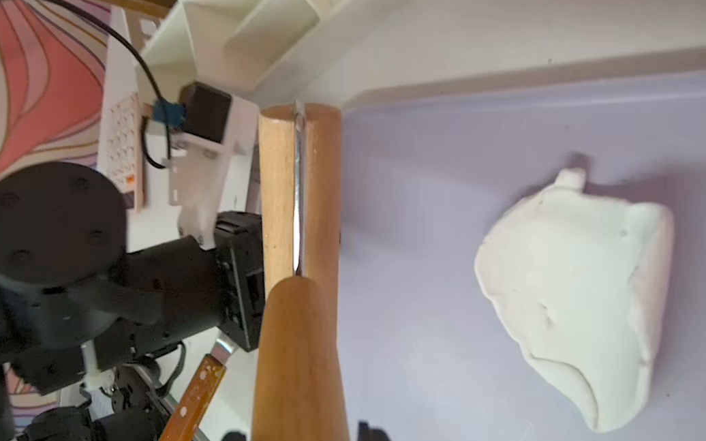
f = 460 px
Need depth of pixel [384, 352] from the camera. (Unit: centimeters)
around 32.6 centimeters
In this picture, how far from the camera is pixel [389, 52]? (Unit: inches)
around 12.4 inches
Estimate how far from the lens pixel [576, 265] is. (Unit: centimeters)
around 24.9 centimeters
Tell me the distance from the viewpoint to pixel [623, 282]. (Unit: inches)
around 9.3 inches
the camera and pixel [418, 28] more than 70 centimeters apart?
no
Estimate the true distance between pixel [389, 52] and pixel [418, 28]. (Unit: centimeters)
around 2.5 centimeters
